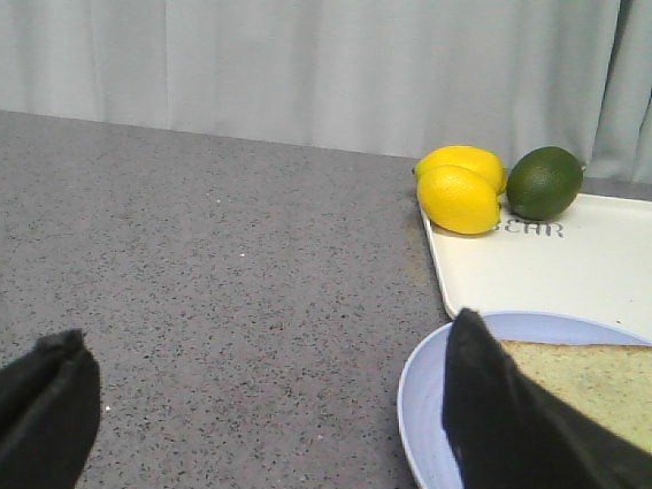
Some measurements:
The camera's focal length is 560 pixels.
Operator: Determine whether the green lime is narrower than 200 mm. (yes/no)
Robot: Yes.
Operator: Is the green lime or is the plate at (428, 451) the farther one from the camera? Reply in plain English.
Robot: The green lime sits farther back.
